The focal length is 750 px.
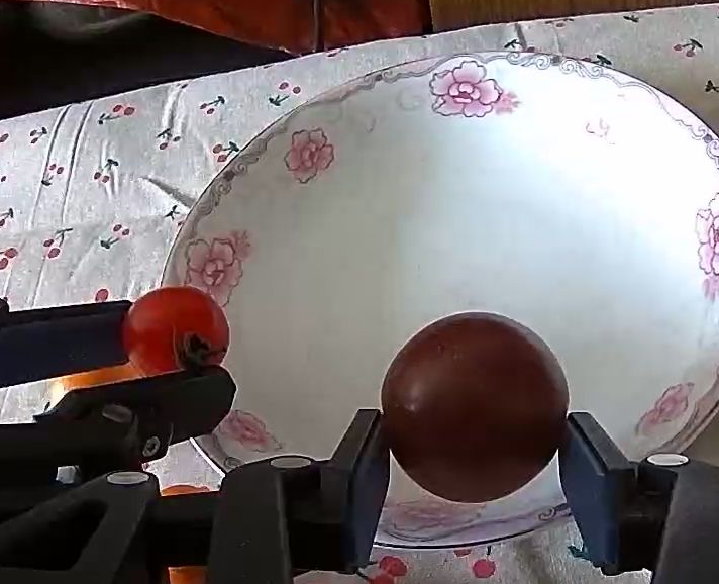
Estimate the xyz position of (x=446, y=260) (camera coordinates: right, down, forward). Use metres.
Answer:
(0.029, -0.010, 0.247)

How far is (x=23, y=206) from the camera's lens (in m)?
0.326

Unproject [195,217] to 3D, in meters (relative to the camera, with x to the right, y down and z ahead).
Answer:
(-0.056, -0.024, 0.249)

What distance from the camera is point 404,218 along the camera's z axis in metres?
0.261

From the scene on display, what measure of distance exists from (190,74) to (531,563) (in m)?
0.328

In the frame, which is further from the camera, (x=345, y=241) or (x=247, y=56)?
(x=247, y=56)

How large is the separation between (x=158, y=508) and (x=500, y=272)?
166mm

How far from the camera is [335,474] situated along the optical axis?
0.109 m

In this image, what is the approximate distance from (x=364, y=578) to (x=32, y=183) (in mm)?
244

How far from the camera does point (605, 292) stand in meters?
0.221

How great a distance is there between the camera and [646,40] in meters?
0.284

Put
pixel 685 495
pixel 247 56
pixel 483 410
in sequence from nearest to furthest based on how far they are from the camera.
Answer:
pixel 685 495 < pixel 483 410 < pixel 247 56

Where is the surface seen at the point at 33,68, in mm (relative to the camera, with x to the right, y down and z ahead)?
(-223, -144, 455)

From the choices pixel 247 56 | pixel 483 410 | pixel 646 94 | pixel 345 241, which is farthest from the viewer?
pixel 247 56

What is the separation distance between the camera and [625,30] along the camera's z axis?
290 millimetres

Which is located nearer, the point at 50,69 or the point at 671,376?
the point at 671,376

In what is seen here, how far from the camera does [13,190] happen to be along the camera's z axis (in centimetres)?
33.5

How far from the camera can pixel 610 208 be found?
237 mm

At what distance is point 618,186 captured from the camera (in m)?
0.238

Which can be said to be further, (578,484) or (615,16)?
(615,16)

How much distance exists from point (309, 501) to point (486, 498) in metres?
0.051

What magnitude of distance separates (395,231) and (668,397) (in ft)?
0.372
